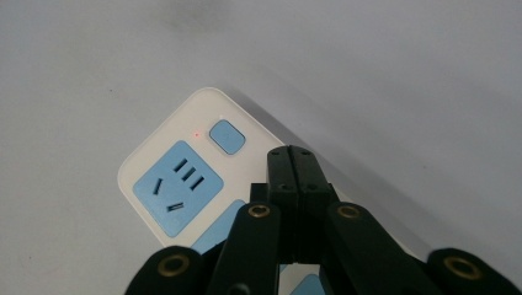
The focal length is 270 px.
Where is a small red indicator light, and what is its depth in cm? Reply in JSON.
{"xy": [196, 134], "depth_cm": 13.0}
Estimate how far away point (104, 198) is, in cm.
16.1
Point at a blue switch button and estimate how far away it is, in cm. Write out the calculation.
Location: (227, 135)
Edge pixels: (218, 145), (235, 128)
Span in pixels = √((235 - 218)² + (145 - 128)²) = 24 px
True span ≈ 1.2 cm
Distance from the camera = focal length × true span / span in pixels = 270 × 1.2 / 24 = 13.5 cm
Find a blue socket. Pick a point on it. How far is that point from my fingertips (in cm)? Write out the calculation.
Where the fingertips would meet: at (281, 163), depth ≈ 11.2 cm
Blue socket: at (176, 187), depth ≈ 12.3 cm
Forward = object depth - fingertip depth = 12.3 - 11.2 = 1.1 cm
Right of the fingertips ≈ -4.7 cm
Down from the fingertips ≈ 1.2 cm
Straight-line distance = √(forward² + right² + down²) = √(1.1² + (-4.7)² + 1.2²) = 5.0 cm
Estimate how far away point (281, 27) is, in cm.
17.4
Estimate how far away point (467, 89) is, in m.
0.141
